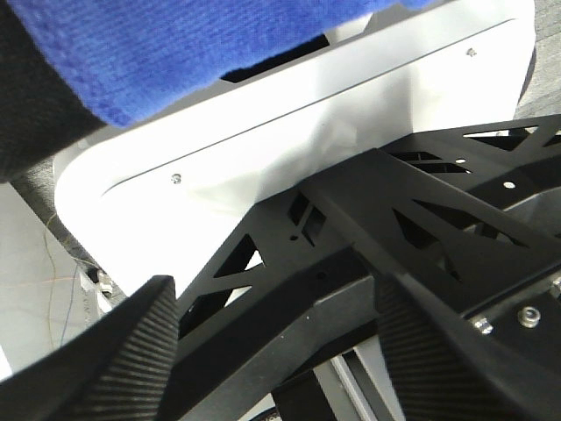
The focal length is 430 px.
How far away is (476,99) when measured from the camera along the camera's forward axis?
447mm

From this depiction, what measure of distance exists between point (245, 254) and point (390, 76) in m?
0.200

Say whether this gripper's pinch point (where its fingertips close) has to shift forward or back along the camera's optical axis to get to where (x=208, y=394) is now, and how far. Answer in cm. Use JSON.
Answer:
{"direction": "forward", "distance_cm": 12.2}

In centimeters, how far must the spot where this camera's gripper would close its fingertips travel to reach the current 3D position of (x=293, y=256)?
20.5

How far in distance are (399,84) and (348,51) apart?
0.196ft

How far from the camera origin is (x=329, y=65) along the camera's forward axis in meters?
0.365

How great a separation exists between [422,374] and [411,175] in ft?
0.927

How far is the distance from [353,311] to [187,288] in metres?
0.124

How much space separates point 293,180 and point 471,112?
0.670 feet

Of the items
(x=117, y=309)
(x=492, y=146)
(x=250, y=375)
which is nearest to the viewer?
(x=117, y=309)

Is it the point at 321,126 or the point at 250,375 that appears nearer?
the point at 250,375

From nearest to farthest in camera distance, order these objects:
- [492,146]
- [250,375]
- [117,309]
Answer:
[117,309] < [250,375] < [492,146]

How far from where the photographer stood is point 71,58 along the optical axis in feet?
0.281

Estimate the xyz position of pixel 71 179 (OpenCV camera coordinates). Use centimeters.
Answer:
(-16.7, -1.0, 35.1)

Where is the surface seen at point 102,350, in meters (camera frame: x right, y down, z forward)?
(-0.032, 0.029, 0.079)

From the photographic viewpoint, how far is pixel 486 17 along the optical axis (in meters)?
0.393

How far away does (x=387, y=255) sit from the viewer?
284mm

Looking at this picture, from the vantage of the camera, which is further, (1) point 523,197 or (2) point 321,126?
(2) point 321,126

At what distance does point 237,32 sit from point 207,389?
212 mm

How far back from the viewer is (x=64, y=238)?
1.190 meters

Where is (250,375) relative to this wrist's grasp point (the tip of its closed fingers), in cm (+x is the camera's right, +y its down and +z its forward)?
(-1.7, 8.1, 14.6)

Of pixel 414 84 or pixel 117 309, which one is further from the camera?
pixel 414 84

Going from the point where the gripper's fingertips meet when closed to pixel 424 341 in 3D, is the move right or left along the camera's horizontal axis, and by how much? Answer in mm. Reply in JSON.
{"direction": "right", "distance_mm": 31}

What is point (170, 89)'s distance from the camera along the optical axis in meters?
0.097

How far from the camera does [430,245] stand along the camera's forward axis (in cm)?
28.6

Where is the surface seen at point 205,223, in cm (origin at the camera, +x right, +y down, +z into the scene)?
(-7.1, 3.1, 41.8)

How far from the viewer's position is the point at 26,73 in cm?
9.2
